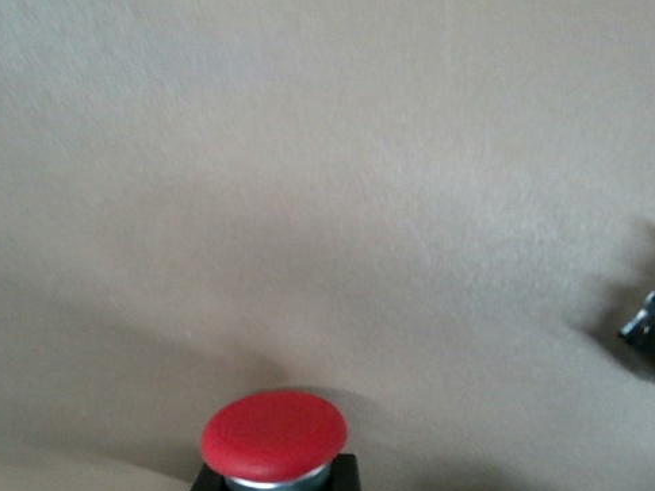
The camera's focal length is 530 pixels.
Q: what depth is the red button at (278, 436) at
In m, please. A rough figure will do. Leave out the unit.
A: 0.14
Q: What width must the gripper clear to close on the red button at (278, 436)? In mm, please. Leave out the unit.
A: 40
